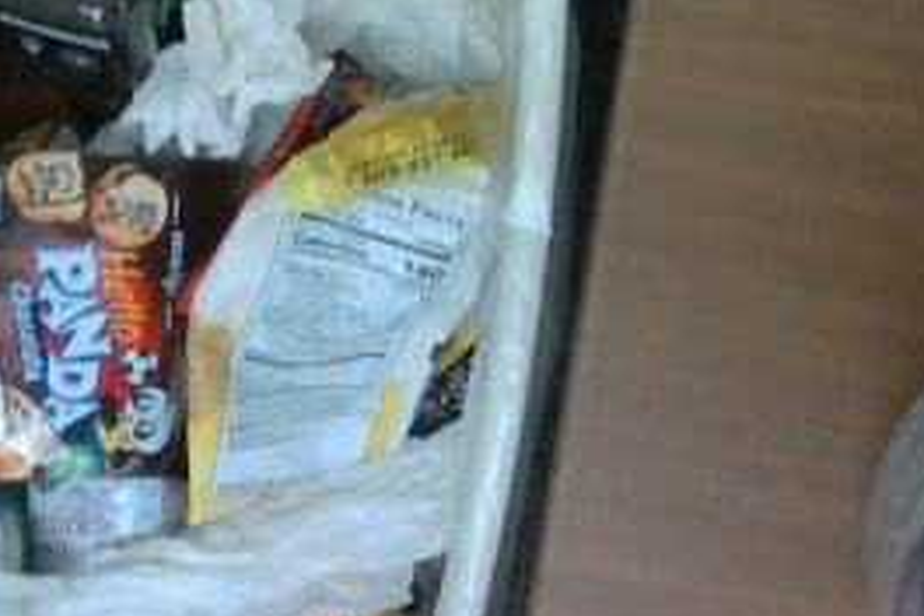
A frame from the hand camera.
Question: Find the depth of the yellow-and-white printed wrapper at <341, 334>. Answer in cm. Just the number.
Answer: 67

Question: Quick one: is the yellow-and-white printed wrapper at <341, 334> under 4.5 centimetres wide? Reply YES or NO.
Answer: NO

